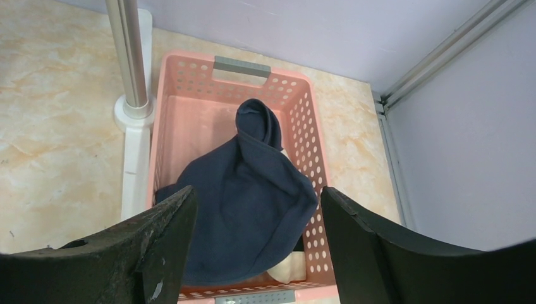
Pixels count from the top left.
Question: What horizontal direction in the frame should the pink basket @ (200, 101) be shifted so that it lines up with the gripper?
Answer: right

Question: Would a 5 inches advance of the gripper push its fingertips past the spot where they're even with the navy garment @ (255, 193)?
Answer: Yes.

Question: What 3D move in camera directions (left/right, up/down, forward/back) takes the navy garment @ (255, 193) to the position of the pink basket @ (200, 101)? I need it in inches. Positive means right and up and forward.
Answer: [-3.6, 5.0, 4.4]

